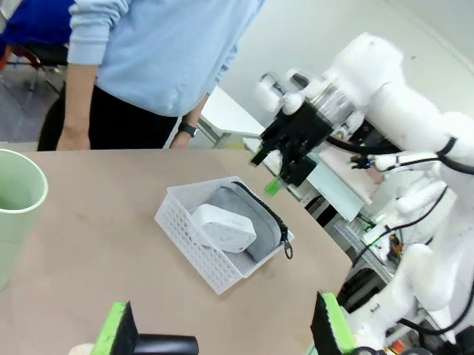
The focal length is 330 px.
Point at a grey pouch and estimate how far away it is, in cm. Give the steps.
Position in the image: (234, 197)
Opposite edges: (223, 186), (275, 249)
Span in the image = √((275 - 223)² + (249 - 186)²) = 82 px
True span ≈ 18.3 cm
Distance from the camera = focal length × true span / span in the image = 330 × 18.3 / 82 = 73.6 cm
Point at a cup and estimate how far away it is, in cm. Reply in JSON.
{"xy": [5, 183], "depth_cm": 31.7}
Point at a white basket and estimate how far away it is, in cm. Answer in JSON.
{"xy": [222, 268], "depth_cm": 55.8}
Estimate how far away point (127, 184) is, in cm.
66.0
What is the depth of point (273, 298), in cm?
67.0
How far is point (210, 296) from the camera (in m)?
0.569
